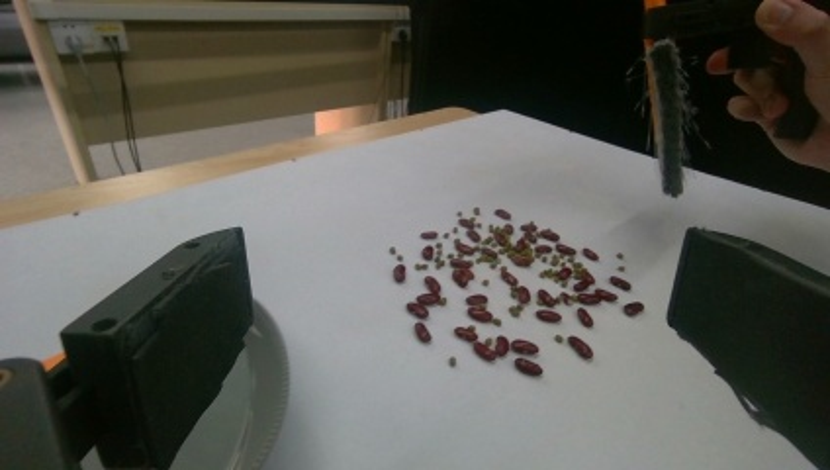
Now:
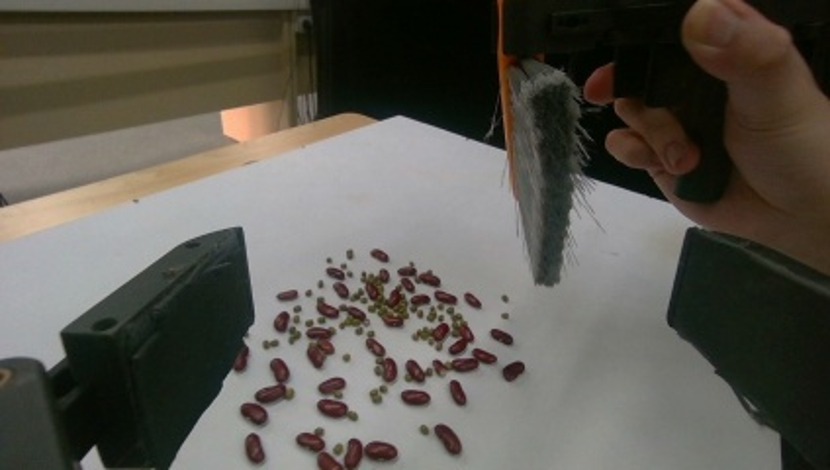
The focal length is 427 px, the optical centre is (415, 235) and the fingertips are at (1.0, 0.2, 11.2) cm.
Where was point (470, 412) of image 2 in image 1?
[597, 332]
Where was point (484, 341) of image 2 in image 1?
[603, 285]
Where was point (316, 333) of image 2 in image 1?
[458, 263]
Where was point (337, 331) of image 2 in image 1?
[474, 264]
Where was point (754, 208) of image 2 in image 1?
out of view
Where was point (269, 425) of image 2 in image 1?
[430, 320]
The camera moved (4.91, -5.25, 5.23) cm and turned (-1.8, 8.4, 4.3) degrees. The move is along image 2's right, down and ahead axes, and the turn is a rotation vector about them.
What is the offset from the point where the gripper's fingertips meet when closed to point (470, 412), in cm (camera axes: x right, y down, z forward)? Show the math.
Match in image 1: (597, 332)
Lens distortion: small
Without the rotation = (597, 332) rotated by (1.8, -8.4, -4.3) degrees = (532, 303)
Parallax in y = 303 - 412 = -109 px
Pixels from centre = 303 - 235 = 68 px
Depth = (focal length * move down - pixels from centre * move ahead) / parallax = (427 * (-5.25) - 68 * 5.23) / (-109) = (-2241.75 - 355.64) / (-109) = -2597.39 / (-109) = 23.8 cm
Right of the camera = (x - centre x) * depth / focal length = (470 - 415) * 23.8 / 427 = 3.1 cm
Down from the camera = (y - centre y) * depth / focal length = (412 - 235) * 23.8 / 427 = 9.9 cm
Offset = (right, down, depth) - fingertips = (3.1, 9.9, 23.8) - (1.0, 0.2, 11.2) = (2.1, 9.7, 12.6) cm
If I closed now, would that point be between the fingertips? no
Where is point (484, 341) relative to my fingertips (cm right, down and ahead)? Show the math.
Match in image 1: (603, 285)
Lens distortion: small
Without the rotation = (603, 285) rotated by (1.8, -8.4, -4.3) degrees = (534, 258)
Parallax in y = 258 - 341 = -83 px
Pixels from centre = 258 - 235 = 23 px
Depth = (focal length * move down - pixels from centre * move ahead) / parallax = (427 * (-5.25) - 23 * 5.23) / (-83) = (-2241.75 - 120.29) / (-83) = -2362.04 / (-83) = 28.5 cm
Right of the camera = (x - centre x) * depth / focal length = (484 - 415) * 28.5 / 427 = 4.6 cm
Down from the camera = (y - centre y) * depth / focal length = (341 - 235) * 28.5 / 427 = 7.1 cm
Offset = (right, down, depth) - fingertips = (4.6, 7.1, 28.5) - (1.0, 0.2, 11.2) = (3.6, 6.9, 17.3) cm
If I closed now, would that point be between the fingertips? no
